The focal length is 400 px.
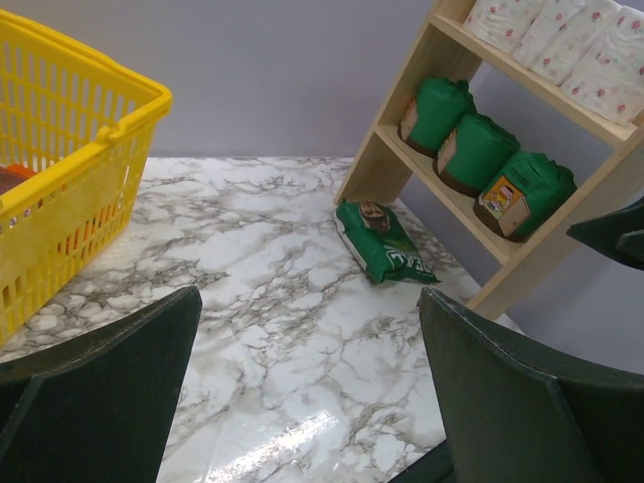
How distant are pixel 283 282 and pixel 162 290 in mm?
198

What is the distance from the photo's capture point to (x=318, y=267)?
749mm

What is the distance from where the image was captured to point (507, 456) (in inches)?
3.14

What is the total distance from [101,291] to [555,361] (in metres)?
0.59

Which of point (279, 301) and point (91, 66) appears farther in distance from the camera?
point (279, 301)

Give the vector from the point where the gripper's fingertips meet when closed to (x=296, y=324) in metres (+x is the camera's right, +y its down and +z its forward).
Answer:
(-0.039, 0.106, 0.483)

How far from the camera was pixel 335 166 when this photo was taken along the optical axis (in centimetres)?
105.9

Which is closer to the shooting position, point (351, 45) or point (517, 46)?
point (517, 46)

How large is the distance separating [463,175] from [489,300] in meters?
0.22

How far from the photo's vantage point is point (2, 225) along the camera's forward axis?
330 millimetres

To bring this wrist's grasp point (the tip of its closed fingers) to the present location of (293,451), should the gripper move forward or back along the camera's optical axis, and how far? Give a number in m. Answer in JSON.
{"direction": "forward", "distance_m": 0.342}

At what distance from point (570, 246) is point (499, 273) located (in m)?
0.11

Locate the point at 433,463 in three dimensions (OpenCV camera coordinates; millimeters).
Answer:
(153, 306, 550)

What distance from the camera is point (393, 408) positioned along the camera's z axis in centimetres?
59.1

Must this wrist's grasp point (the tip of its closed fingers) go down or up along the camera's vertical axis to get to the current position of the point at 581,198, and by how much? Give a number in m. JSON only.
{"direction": "up", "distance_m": 0.081}

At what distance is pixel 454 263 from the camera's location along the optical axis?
0.94m

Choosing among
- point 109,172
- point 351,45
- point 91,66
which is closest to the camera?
point 109,172

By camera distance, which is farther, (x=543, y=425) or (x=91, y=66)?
(x=91, y=66)

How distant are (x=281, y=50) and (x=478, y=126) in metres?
0.42

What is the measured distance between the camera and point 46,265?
1.464 ft

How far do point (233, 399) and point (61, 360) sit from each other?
1.537 ft

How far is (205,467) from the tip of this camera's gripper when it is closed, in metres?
0.39

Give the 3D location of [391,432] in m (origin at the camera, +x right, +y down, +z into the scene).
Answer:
(0.096, 0.266, 0.561)

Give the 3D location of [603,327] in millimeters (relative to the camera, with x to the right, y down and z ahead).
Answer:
(557, 162, 778)

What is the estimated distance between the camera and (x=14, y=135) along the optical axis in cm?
58.3

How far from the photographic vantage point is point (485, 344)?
0.09m

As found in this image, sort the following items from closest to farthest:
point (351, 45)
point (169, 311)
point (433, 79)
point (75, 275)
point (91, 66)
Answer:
1. point (169, 311)
2. point (91, 66)
3. point (75, 275)
4. point (433, 79)
5. point (351, 45)
